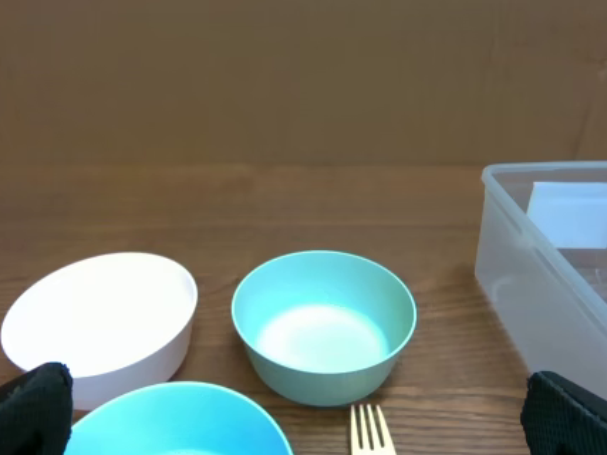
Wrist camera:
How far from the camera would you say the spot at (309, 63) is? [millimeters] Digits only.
545
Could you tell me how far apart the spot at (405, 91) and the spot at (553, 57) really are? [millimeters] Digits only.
179
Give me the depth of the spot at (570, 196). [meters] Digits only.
0.375
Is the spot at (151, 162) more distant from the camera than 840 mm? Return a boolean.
False
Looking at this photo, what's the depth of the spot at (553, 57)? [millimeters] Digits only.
547
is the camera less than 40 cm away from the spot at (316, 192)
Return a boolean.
False
